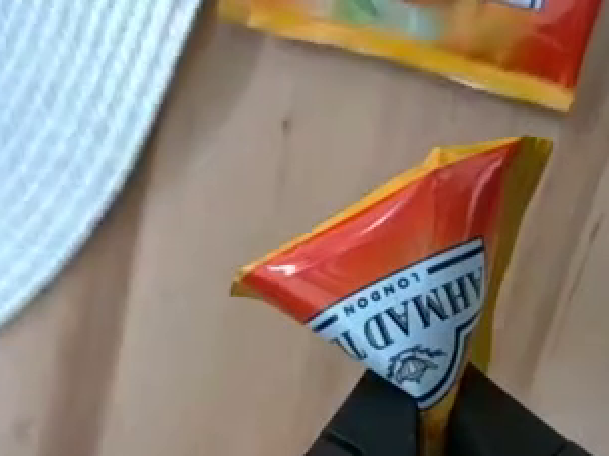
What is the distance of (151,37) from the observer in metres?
0.153

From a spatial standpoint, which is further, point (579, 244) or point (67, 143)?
point (67, 143)

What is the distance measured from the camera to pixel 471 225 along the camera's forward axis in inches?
3.40

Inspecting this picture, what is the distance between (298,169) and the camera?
145mm

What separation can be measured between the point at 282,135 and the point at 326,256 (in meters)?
0.061

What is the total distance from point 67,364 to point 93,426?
18mm

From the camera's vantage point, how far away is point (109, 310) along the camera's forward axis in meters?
0.168

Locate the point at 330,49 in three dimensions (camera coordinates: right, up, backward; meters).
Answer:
(0.006, 0.037, -0.140)

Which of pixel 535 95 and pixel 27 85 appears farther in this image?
pixel 27 85

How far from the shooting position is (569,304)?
125 millimetres

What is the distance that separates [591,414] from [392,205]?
7.2 cm

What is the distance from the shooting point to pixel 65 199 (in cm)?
16.7

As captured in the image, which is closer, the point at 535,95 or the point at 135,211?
the point at 535,95

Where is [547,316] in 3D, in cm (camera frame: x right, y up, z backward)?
(5.0, -1.8, -12.7)

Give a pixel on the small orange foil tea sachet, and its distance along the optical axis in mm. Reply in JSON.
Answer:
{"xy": [407, 282], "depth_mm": 86}

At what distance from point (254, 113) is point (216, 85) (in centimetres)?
1.1

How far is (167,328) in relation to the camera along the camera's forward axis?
0.162 meters

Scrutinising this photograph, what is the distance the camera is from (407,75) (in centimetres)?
13.4
